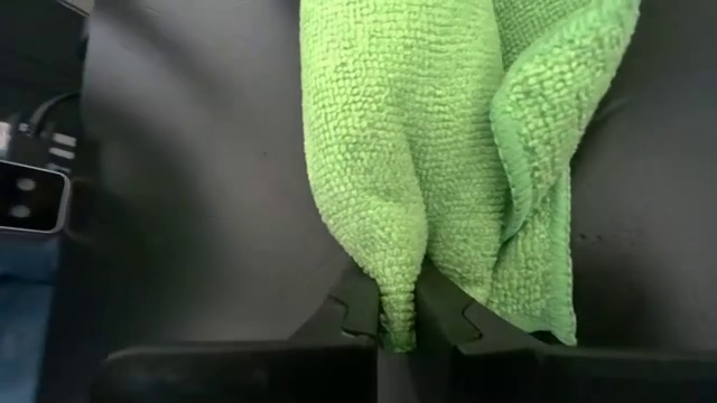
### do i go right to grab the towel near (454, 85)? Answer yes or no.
Yes.

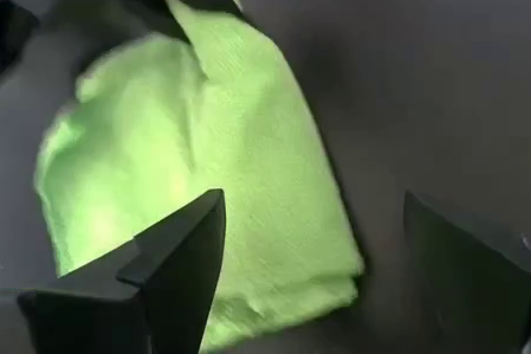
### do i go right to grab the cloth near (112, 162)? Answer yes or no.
No.

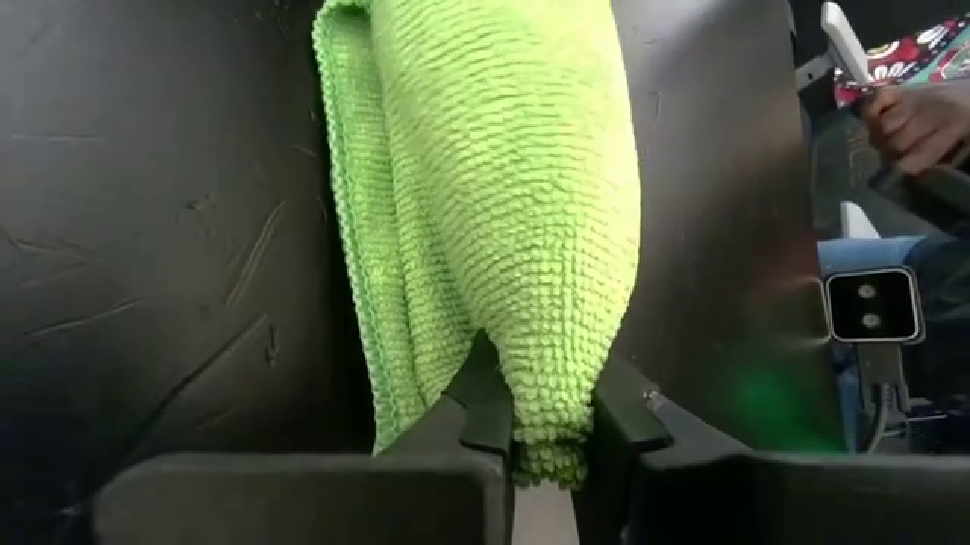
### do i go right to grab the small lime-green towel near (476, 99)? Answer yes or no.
No.

